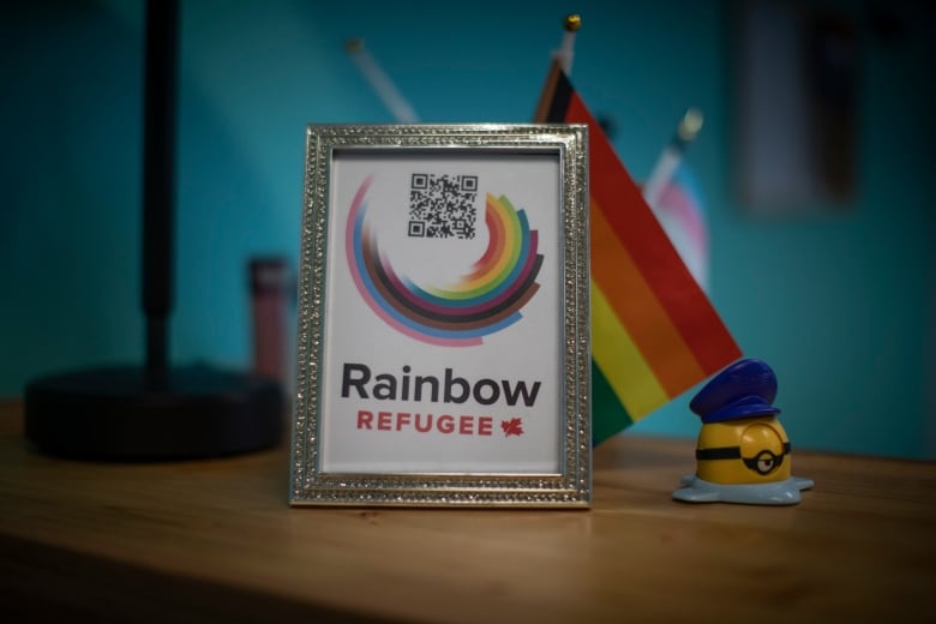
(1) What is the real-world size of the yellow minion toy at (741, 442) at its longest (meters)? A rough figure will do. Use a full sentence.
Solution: Lengthwise, the yellow minion toy at (741, 442) comes in at around 0.08 m.
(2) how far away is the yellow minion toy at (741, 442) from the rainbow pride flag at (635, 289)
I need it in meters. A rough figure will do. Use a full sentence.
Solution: The 3D distance between the rainbow pride flag at (635, 289) and the yellow minion toy at (741, 442) comes to 0.11 m.
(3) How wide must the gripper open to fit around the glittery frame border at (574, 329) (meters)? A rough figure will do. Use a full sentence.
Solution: The real width of the glittery frame border at (574, 329) is roughly 0.15 m.
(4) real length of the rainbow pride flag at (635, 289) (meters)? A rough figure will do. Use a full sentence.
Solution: A ruler laid along the rainbow pride flag at (635, 289) would read about 0.20 m.
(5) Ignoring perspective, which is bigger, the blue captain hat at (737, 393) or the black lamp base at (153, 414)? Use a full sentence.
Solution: Taking the blue captain hat at (737, 393) and the black lamp base at (153, 414) at their real sizes, the bigger is the black lamp base.
